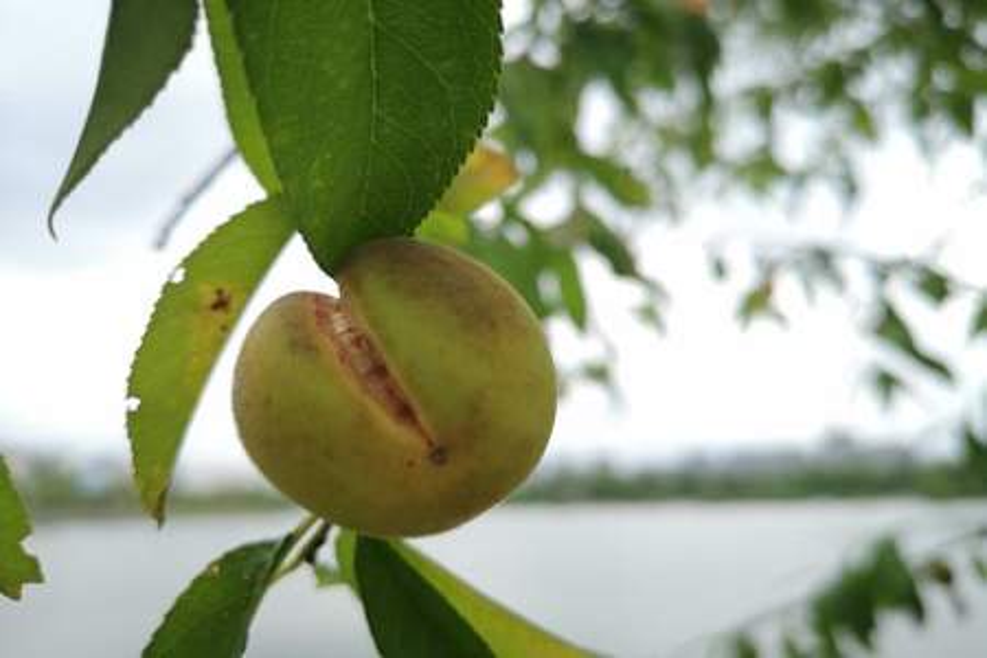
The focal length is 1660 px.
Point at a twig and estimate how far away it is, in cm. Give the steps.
Position in the image: (191, 198)
Opposite edges: (154, 246), (233, 148)
Span in the image = sqrt((233 - 154)**2 + (246 - 148)**2) = 126 px
True span ~ 2.2 cm
Distance = focal length * true span / span in the image = 1660 * 2.2 / 126 = 29.0 cm
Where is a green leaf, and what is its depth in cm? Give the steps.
Position in the image: (194, 338)
Opposite edges: (141, 501), (255, 205)
Span in the image = sqrt((255 - 141)**2 + (501 - 205)**2) = 317 px
True span ~ 5.0 cm
Distance = focal length * true span / span in the image = 1660 * 5.0 / 317 = 26.2 cm
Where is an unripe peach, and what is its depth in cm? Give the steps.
Position in the image: (398, 391)
Opposite edges: (237, 420), (551, 362)
Span in the image = sqrt((551 - 237)**2 + (420 - 362)**2) = 319 px
True span ~ 4.4 cm
Distance = focal length * true span / span in the image = 1660 * 4.4 / 319 = 22.9 cm
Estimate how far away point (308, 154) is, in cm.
21.6
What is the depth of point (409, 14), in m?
0.215
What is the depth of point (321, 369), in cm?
23.0
